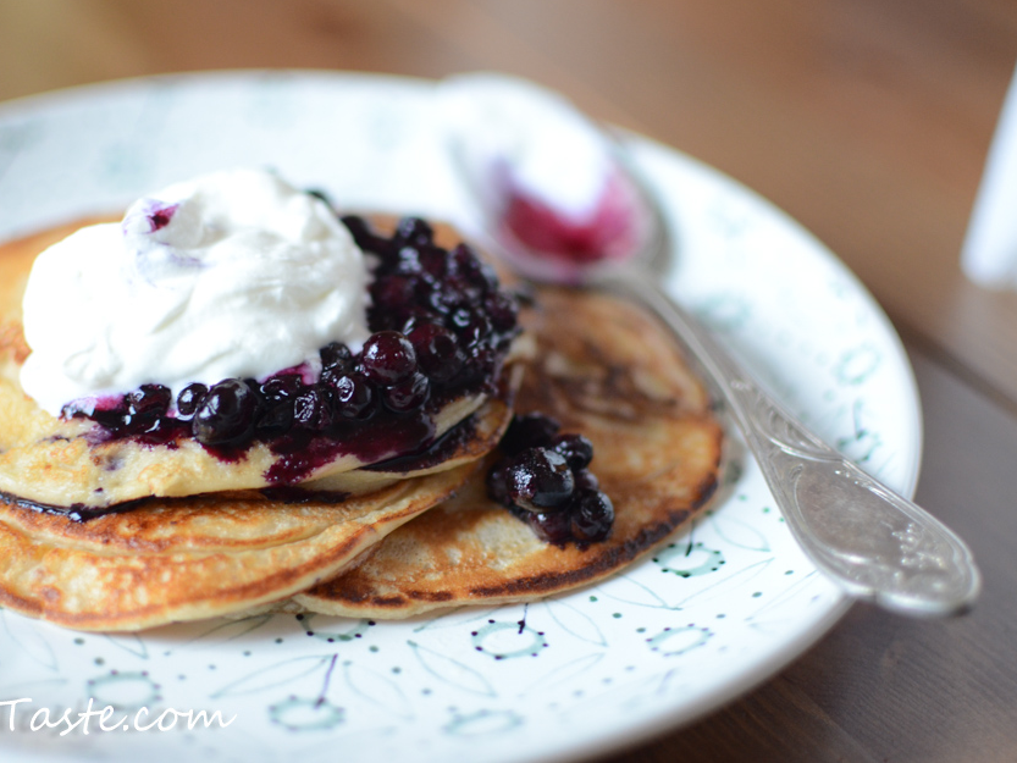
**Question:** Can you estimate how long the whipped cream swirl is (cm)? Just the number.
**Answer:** 6.6

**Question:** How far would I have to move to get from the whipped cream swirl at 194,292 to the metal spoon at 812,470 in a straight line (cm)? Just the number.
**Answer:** 12.2

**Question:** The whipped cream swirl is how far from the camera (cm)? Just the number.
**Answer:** 25.9

